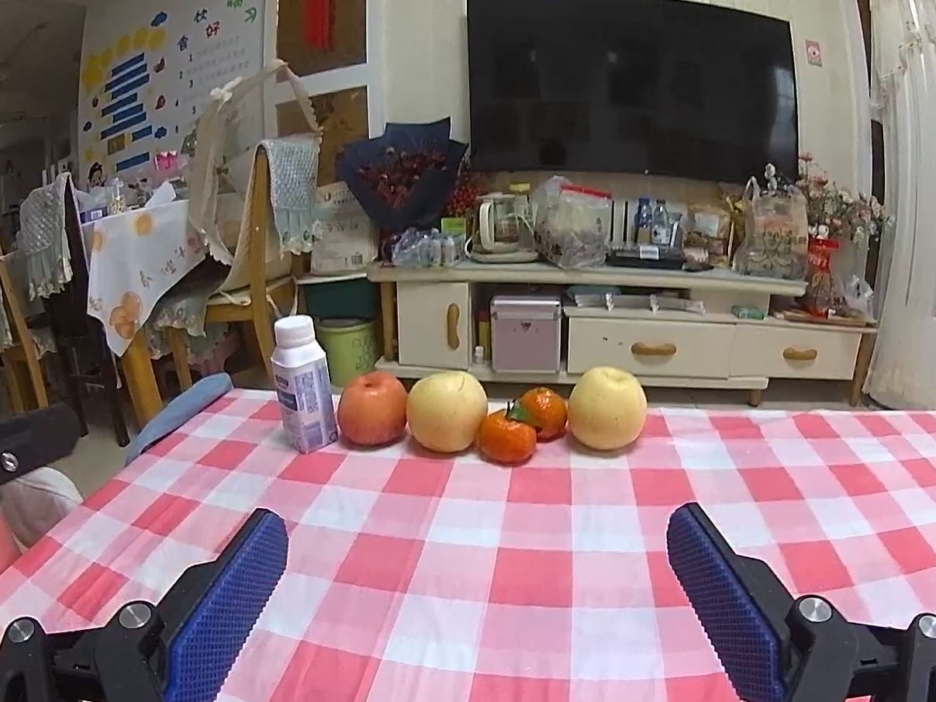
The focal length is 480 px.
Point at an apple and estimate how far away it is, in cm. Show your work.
Pixel: (445, 402)
Edges: (444, 371), (450, 453)
Apparent size = sqrt((450 - 444)^2 + (453 - 371)^2) = 82 px
Real size ≈ 7.8 cm
Distance = focal length * real size / apparent size = 480 * 7.8 / 82 = 45.7 cm
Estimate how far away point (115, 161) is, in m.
1.82
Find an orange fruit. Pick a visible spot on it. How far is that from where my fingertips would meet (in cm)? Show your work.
Where the fingertips would meet: at (485, 511), depth ≈ 12.9 cm
Orange fruit: at (548, 409), depth ≈ 47.1 cm
Ahead = object depth - fingertip depth = 47.1 - 12.9 = 34.2 cm
Right of the fingertips ≈ 6.6 cm
Down from the fingertips ≈ -0.6 cm
Straight-line distance = sqrt(ahead^2 + right^2 + down^2) = sqrt(34.2^2 + 6.6^2 + (-0.6)^2) = 34.8 cm
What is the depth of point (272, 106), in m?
1.61
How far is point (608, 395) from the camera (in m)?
0.44
